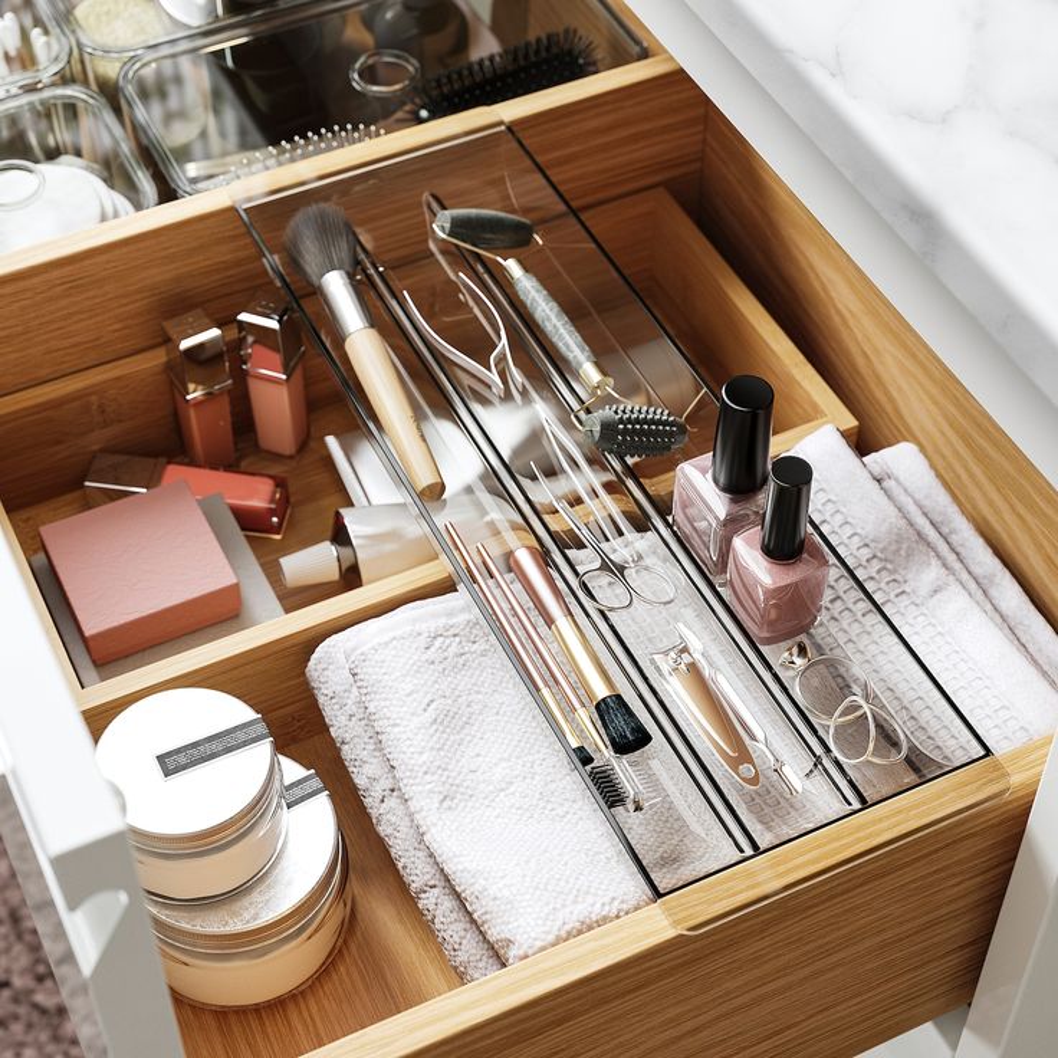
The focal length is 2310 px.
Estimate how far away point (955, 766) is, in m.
0.844
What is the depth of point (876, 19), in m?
0.761
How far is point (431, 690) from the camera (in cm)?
93.9
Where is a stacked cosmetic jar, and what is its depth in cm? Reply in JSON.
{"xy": [229, 847], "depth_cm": 85.3}
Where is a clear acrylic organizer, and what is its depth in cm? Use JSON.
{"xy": [626, 502], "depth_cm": 93.2}
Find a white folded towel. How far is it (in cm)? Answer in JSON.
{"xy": [469, 787], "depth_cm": 91.7}
